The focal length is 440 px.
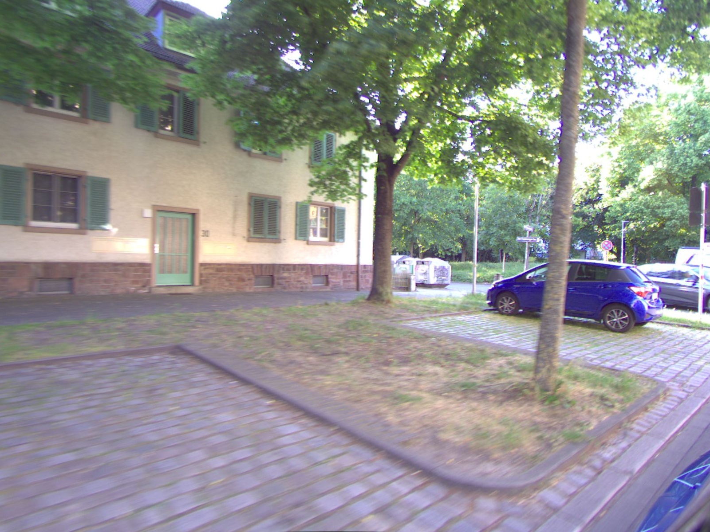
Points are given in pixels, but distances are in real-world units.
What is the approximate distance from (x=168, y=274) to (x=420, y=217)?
30.5 metres

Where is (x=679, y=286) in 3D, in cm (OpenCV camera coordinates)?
(1159, 71, 1634)

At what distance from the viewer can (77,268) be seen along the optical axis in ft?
36.4

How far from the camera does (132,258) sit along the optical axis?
1204cm

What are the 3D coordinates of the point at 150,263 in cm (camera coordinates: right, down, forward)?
(-586, -7, 1236)

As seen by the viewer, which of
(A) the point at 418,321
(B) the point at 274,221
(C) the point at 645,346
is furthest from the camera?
(B) the point at 274,221

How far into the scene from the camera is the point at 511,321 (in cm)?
1024

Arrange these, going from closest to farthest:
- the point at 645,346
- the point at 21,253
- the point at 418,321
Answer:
the point at 645,346 → the point at 418,321 → the point at 21,253

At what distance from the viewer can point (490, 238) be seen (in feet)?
108

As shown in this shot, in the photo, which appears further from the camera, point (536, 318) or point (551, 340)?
point (536, 318)

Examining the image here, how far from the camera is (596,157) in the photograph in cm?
4033

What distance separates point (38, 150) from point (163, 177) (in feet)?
10.1

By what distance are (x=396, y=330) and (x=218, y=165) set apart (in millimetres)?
8743

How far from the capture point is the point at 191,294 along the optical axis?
12.5 metres

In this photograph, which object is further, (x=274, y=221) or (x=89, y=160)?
(x=274, y=221)

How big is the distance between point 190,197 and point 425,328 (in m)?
8.51

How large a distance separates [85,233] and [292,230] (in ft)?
21.8

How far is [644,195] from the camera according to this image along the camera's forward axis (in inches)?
1389

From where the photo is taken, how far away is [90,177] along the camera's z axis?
11.2 metres

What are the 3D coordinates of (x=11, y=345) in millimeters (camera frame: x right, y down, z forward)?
(-4412, 988, 5468)

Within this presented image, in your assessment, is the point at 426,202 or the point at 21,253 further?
the point at 426,202

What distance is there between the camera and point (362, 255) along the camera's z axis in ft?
60.3

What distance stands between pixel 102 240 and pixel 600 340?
1190cm
